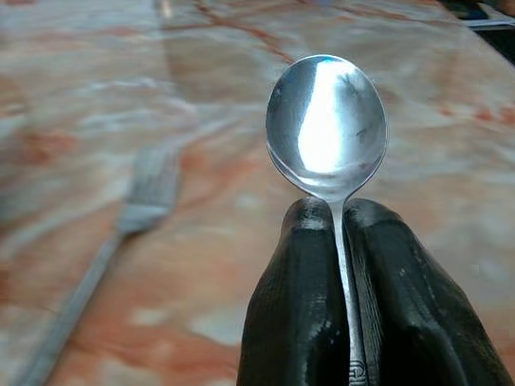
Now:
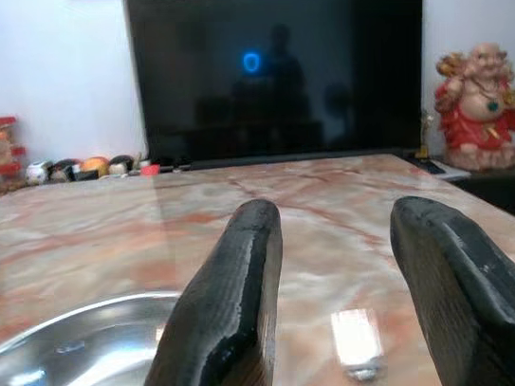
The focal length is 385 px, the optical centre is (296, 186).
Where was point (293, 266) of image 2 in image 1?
[171, 91]
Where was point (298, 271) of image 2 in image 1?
[170, 96]
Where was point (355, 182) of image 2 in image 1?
[335, 6]
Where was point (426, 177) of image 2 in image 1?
[432, 8]
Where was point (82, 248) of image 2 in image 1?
out of view
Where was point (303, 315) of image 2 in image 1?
[127, 147]
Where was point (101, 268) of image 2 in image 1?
out of view
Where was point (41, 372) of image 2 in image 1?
out of view
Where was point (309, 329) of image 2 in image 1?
[116, 164]
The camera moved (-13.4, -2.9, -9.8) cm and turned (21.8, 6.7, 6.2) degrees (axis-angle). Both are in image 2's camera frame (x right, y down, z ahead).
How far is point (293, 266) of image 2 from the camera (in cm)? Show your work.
In image 1: (171, 91)
Lens distortion: small
With the camera's turn undone = (171, 91) rotated by (-21.8, -6.7, -6.2) degrees = (119, 256)
Disparity in x = 119 - 293 = -174 px
Pixels from centre = 119 - 296 = -177 px
Depth = (focal length · move right - pixels from centre · move ahead) / disparity = (385 · (-13.4) - (-177) · (-9.8)) / (-174) = (-5159 - 1734.6) / (-174) = -6893.6 / (-174) = 39.6 cm
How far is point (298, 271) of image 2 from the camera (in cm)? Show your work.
In image 1: (170, 96)
Lens distortion: small
With the camera's turn undone = (170, 96) rotated by (-21.8, -6.7, -6.2) degrees = (118, 261)
Disparity in x = 118 - 298 = -180 px
Pixels from centre = 118 - 296 = -178 px
Depth = (focal length · move right - pixels from centre · move ahead) / disparity = (385 · (-13.4) - (-178) · (-9.8)) / (-180) = (-5159 - 1744.4) / (-180) = -6903.4 / (-180) = 38.4 cm
